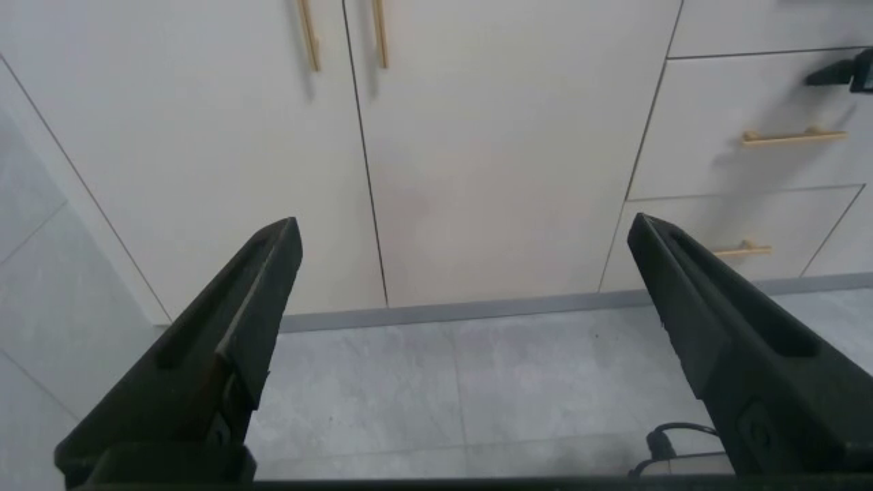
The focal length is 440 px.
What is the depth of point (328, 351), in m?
0.89
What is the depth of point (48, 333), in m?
0.56
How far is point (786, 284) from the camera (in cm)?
95.8
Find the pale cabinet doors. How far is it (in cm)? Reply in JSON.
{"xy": [505, 150], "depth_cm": 62.2}
